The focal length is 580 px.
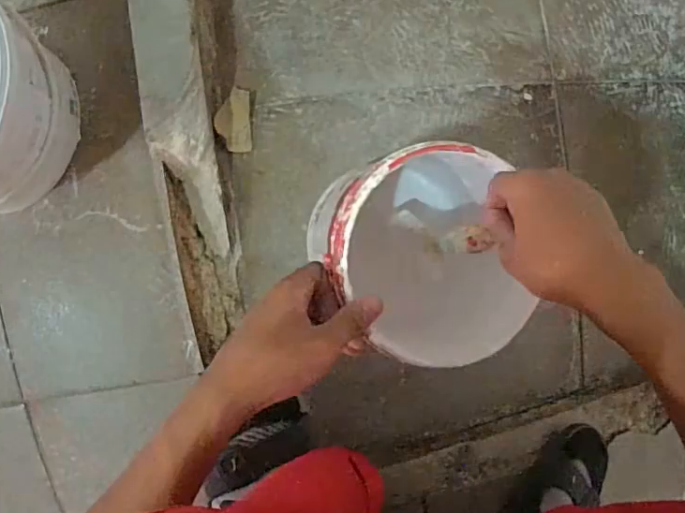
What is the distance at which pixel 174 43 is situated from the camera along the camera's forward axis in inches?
18.80

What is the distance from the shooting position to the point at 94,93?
508mm

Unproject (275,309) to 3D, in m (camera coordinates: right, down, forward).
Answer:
(-0.047, 0.037, 0.399)

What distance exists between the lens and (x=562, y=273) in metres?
0.339

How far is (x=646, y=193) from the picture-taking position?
2.245 feet

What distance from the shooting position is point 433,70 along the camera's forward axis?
0.616 m

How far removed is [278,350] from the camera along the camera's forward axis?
1.245 feet

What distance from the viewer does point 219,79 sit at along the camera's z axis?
1.870ft

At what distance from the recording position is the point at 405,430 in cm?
63.5

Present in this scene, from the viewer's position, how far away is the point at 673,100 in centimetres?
68.3

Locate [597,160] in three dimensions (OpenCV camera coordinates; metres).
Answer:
(0.318, -0.121, 0.666)
